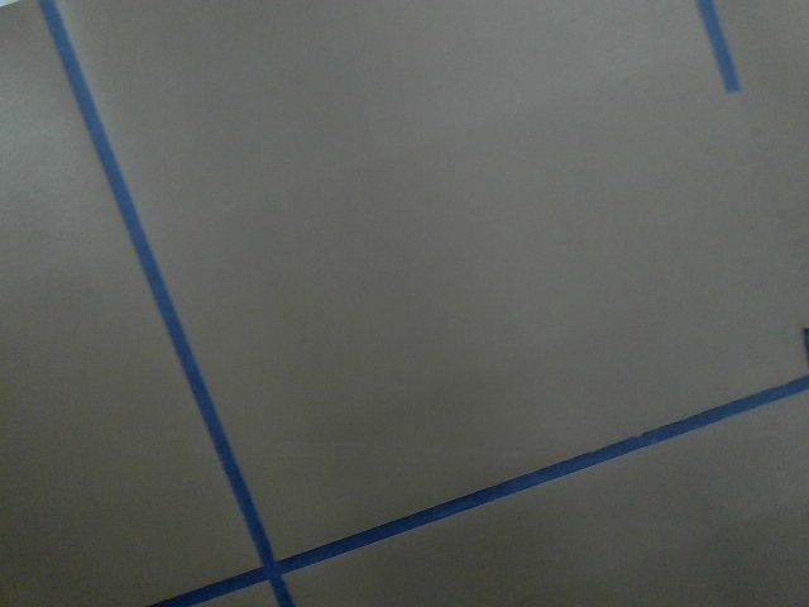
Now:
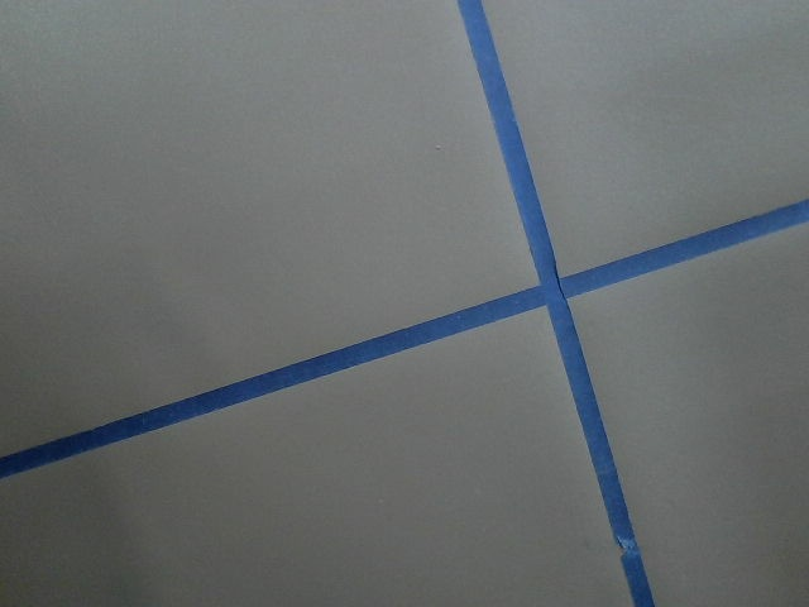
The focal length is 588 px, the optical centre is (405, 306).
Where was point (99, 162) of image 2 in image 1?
out of view
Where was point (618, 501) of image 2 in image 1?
out of view
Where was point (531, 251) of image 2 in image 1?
[252, 544]
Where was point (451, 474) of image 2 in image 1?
out of view
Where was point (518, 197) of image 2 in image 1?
[242, 509]
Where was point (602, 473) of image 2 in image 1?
out of view
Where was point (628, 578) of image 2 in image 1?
out of view
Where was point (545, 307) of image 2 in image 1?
[264, 582]
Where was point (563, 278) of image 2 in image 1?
[275, 562]
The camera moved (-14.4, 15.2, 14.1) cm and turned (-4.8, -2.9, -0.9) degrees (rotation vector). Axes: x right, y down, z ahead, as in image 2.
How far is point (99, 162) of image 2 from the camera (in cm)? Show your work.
Same point in image 1: out of view, so can't triangulate
Estimated depth ≈ 27.0 cm
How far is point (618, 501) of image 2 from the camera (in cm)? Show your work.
Same point in image 1: out of view, so can't triangulate
Estimated depth ≈ 29.2 cm
